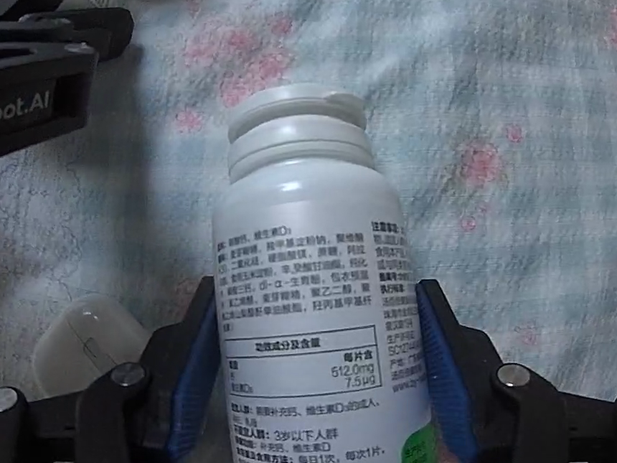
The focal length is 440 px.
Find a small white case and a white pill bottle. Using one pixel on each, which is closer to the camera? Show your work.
Small white case: pixel (87, 342), depth ≈ 11.2 cm
White pill bottle: pixel (317, 320), depth ≈ 8.2 cm
Depths: 8.2 < 11.2
Answer: white pill bottle
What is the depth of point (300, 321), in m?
0.08
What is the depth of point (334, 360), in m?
0.08
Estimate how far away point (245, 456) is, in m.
0.08
